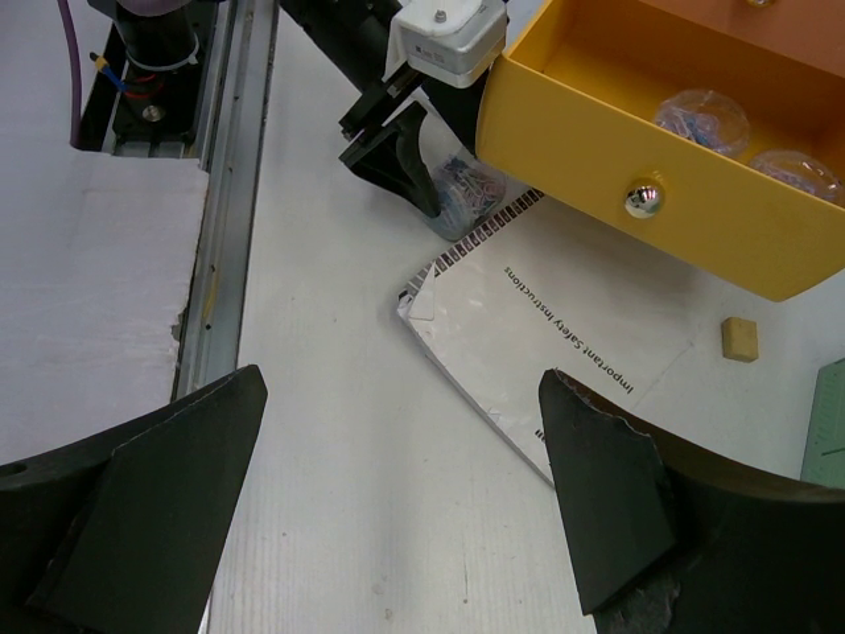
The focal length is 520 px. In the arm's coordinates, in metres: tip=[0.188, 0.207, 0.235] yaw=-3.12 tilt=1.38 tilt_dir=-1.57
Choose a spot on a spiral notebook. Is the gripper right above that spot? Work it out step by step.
Spiral notebook: pixel (544, 289)
Where the gripper would land: (377, 503)
Offset right in the picture ≈ 0.125 m
Offset up in the picture ≈ 0.164 m
Picture right, in the arm's axes = (cos(yaw), sin(yaw)) = (cos(-3.12), sin(-3.12)) = (-1.000, -0.022)
Picture up, in the arm's axes = (-sin(yaw), cos(yaw)) = (0.022, -1.000)
Move = offset right · picture right + offset up · picture up = 0.125 · (-1.000, -0.022) + 0.164 · (0.022, -1.000) = (-0.121, -0.167) m
New position = tip + move = (0.188, 0.207) + (-0.121, -0.167) = (0.067, 0.040) m
Length of the move = √((-0.121)² + (-0.167)²) = 0.206 m
Lined up (within 0.02 m)? 0.206 ≥ 0.02, so no
